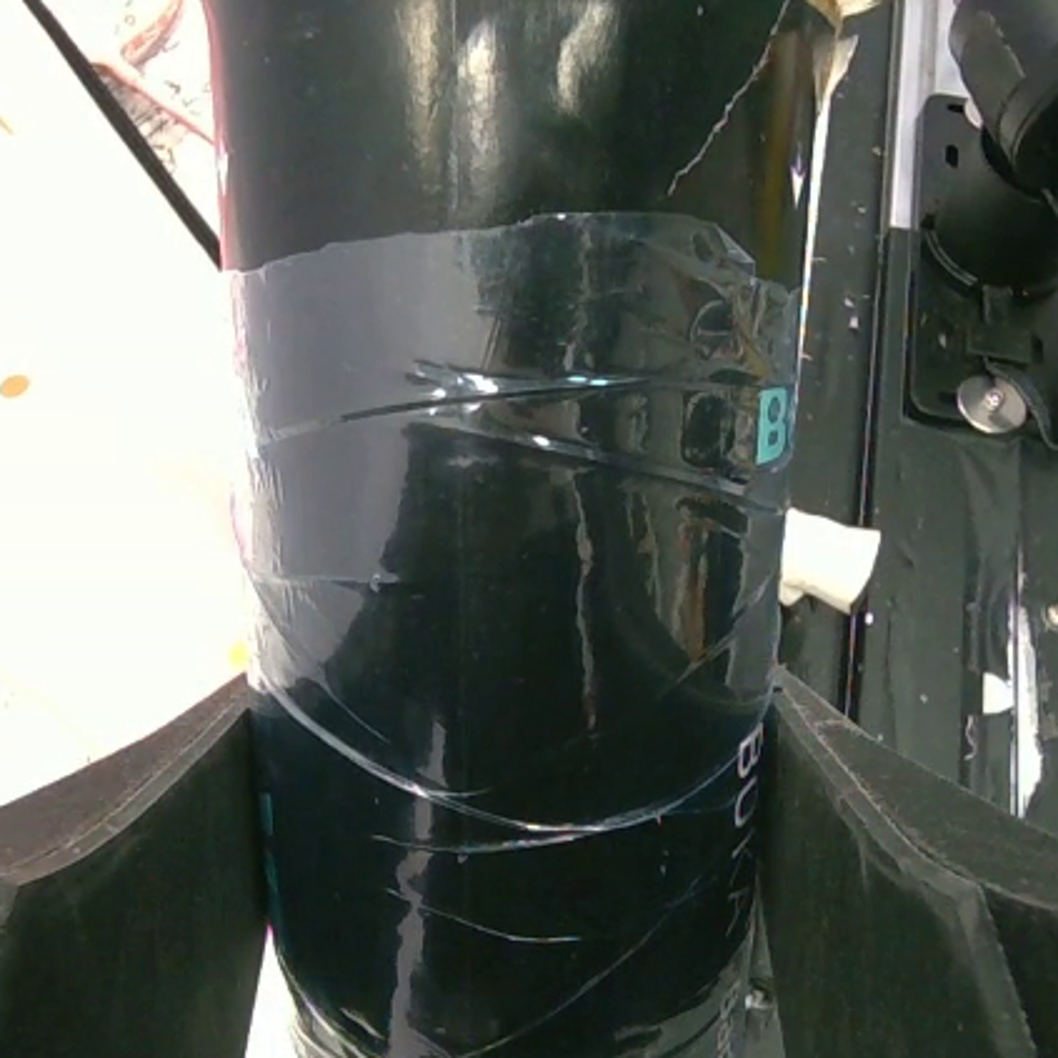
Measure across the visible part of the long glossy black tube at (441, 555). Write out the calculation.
Actual size ≈ 5.8 cm
Edge pixels: (246, 555), (779, 555)
Apparent size = 779 - 246 = 533 px
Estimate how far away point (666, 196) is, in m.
0.09
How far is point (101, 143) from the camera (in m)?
0.41
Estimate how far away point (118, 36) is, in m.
0.50
